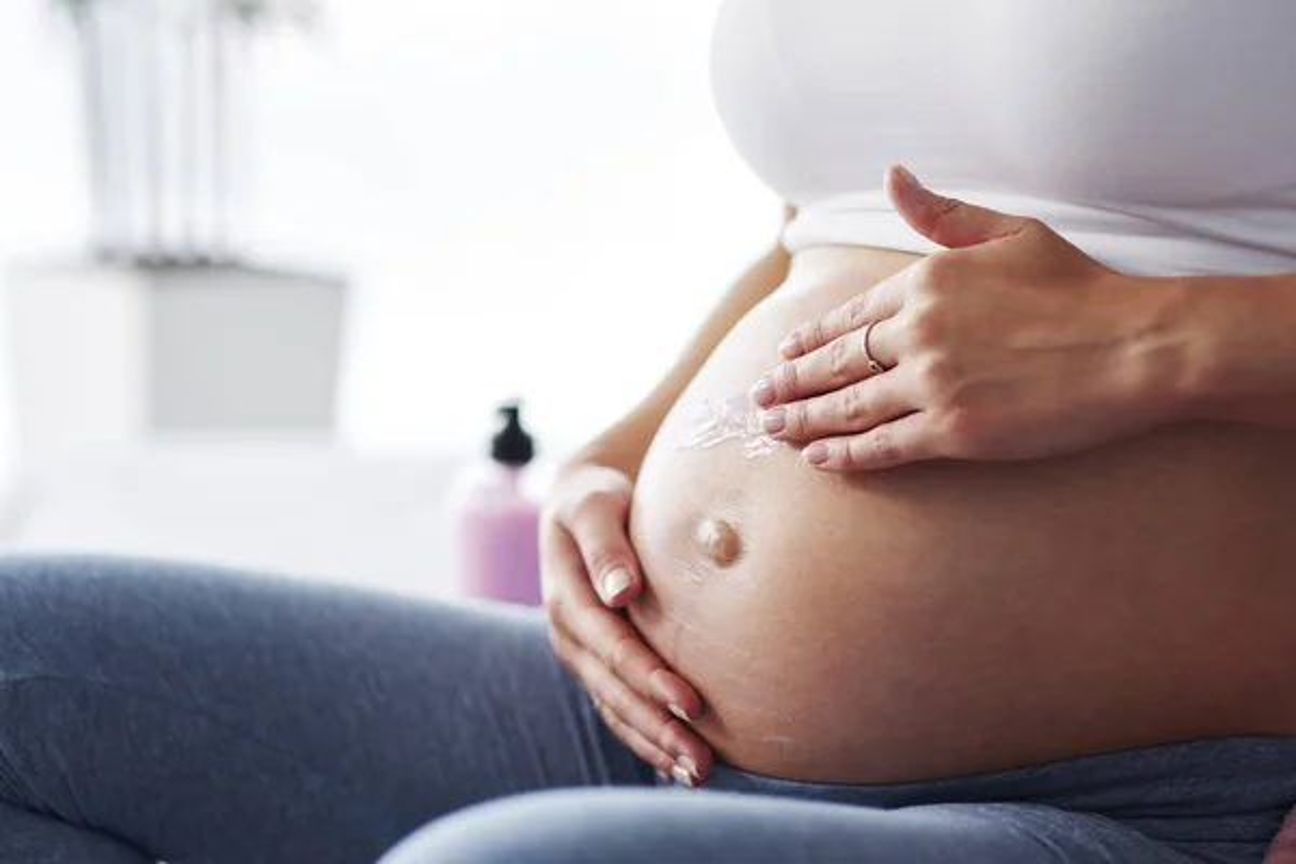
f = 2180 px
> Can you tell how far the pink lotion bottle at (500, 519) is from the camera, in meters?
~1.722 meters
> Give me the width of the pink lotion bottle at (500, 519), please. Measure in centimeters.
~6.7 centimeters
